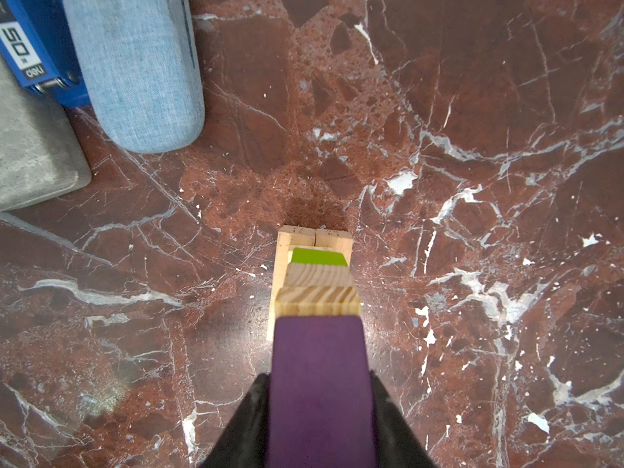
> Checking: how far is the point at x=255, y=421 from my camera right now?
Roughly 7.0 cm
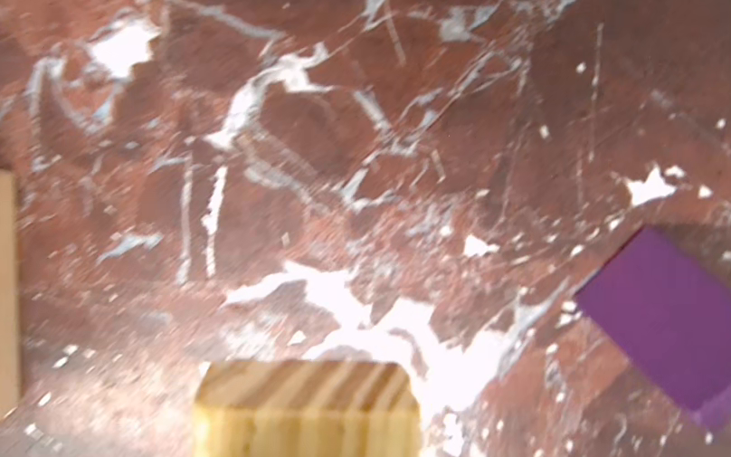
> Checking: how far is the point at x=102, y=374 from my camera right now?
Roughly 19.7 cm
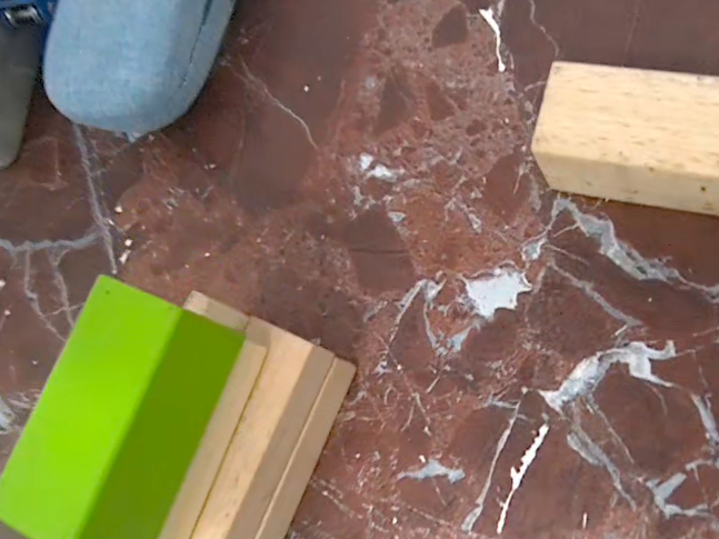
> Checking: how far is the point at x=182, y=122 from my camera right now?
Roughly 32.7 cm
